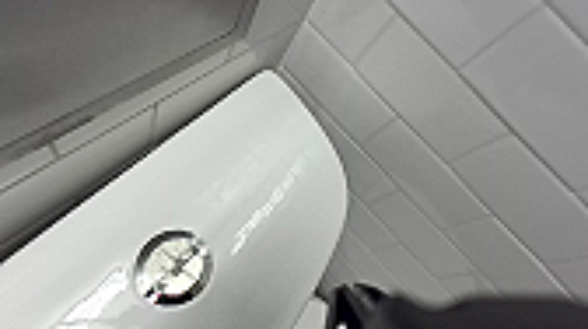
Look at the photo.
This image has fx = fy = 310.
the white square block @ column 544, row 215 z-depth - 33 centimeters
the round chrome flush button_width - 6 centimeters
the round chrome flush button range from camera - 27 centimeters
